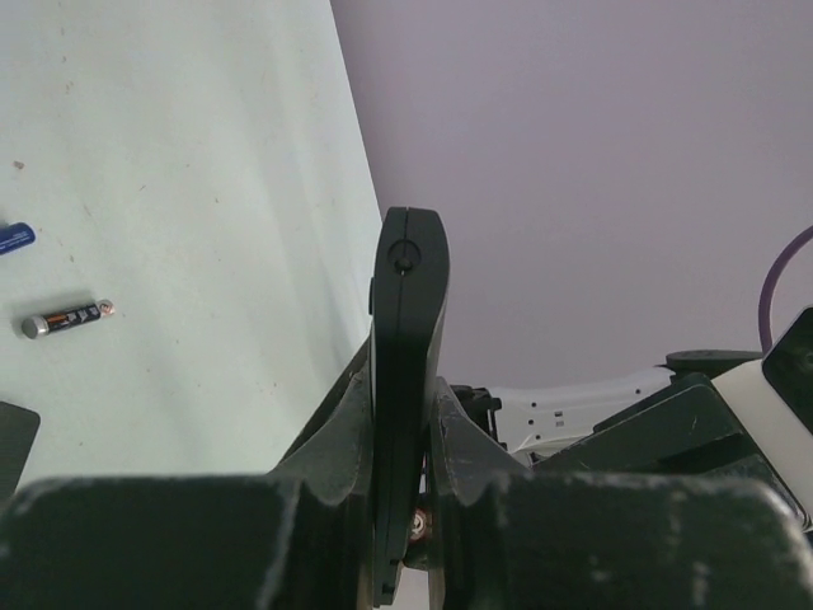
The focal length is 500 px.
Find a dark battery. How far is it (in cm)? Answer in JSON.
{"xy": [38, 327], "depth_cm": 21.8}
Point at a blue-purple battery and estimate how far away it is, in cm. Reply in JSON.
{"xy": [15, 235], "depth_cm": 21.2}
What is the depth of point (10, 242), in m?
0.210
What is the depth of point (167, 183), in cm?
31.9
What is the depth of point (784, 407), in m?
0.173
